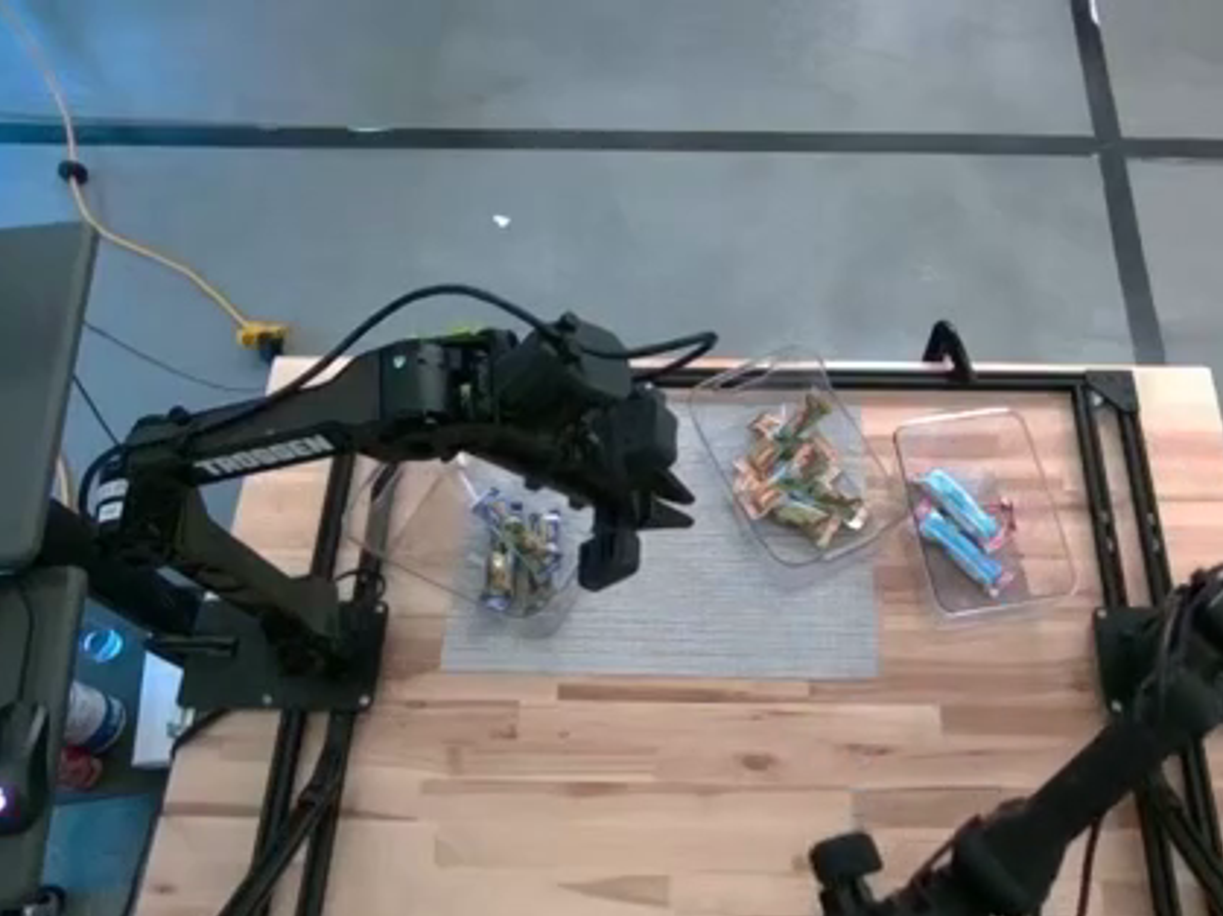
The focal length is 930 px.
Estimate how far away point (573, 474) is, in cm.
68.8
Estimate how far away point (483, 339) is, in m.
0.636
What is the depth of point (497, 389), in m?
0.618
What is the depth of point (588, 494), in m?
0.707
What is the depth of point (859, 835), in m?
0.852
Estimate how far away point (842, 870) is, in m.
0.819
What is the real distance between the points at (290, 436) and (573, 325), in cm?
20.0
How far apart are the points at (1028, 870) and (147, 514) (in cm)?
67.3
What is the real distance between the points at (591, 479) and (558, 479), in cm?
2.4
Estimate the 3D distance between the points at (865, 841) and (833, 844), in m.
0.038
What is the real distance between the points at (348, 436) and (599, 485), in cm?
17.8
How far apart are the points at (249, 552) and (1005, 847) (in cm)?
66.9
